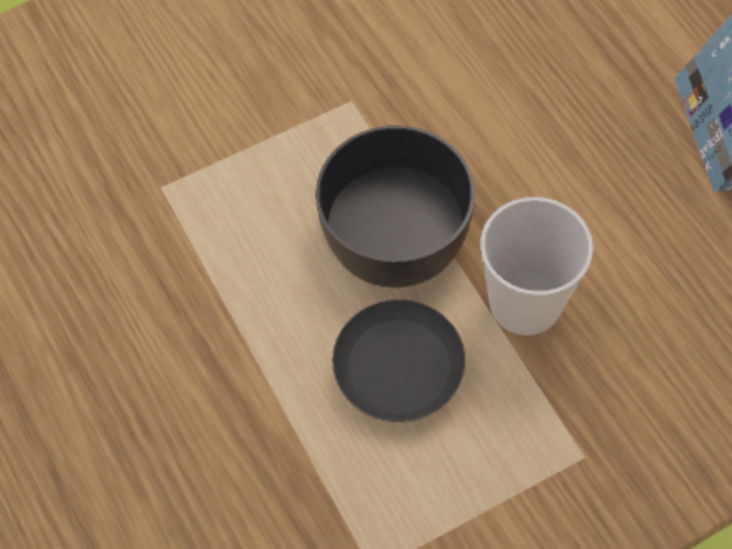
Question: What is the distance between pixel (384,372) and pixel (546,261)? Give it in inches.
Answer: ~6.9 in

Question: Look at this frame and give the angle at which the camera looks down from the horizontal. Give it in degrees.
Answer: ~62 deg

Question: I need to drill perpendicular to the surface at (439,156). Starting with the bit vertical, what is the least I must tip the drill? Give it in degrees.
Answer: ~86 deg

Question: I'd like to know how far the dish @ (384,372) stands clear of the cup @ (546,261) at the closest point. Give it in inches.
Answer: ~1.5 in

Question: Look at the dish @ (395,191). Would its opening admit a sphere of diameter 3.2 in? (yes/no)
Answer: Yes

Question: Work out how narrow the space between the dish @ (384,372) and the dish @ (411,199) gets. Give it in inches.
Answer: ~0.7 in

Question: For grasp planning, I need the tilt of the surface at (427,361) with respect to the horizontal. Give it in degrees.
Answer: ~0 deg

